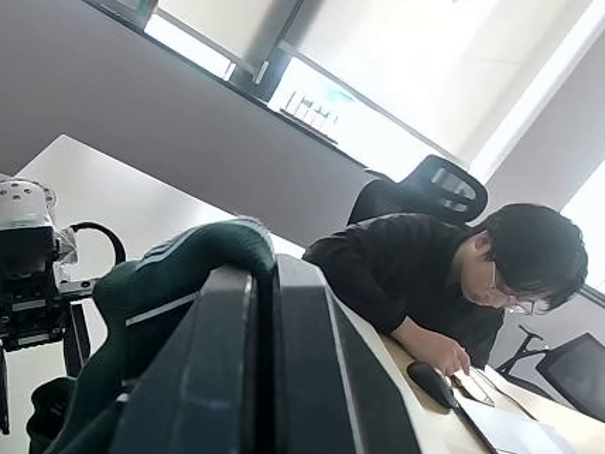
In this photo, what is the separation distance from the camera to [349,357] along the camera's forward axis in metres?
0.069

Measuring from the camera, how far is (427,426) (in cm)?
69.5

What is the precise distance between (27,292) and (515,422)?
94.6 centimetres

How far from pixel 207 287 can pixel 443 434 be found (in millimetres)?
738

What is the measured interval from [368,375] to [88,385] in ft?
0.265

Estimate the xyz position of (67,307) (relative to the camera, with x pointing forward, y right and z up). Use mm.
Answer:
(282, -165, -56)

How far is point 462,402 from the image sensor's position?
0.849 meters

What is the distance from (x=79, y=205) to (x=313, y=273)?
737 millimetres

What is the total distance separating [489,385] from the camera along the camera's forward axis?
102.2cm

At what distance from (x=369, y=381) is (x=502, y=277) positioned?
3.102 ft

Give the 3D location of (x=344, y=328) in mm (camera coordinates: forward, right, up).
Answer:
(74, 7, -17)

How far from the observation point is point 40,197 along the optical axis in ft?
1.025

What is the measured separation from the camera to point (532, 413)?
39.73 inches

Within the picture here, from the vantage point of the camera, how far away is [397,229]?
1.076 m

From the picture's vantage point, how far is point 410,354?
0.983m

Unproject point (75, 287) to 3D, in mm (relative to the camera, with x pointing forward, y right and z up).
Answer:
(284, -159, -42)

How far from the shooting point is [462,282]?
1.018 m
